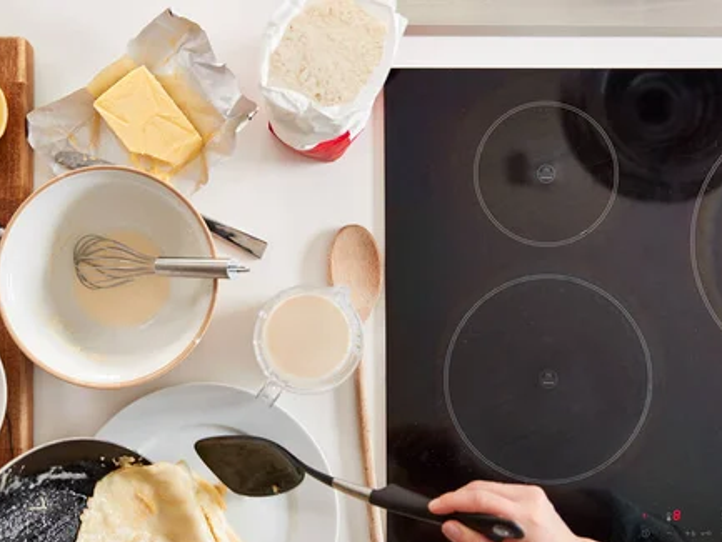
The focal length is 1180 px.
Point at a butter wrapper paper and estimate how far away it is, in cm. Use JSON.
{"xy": [184, 87], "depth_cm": 116.4}
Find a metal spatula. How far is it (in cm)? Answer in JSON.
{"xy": [289, 472], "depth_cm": 113.1}
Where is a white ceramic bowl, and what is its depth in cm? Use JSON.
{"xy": [55, 277], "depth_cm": 114.6}
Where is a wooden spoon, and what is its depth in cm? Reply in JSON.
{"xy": [366, 296], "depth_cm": 118.6}
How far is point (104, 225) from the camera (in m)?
1.151
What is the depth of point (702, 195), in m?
1.214
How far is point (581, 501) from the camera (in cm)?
119.7
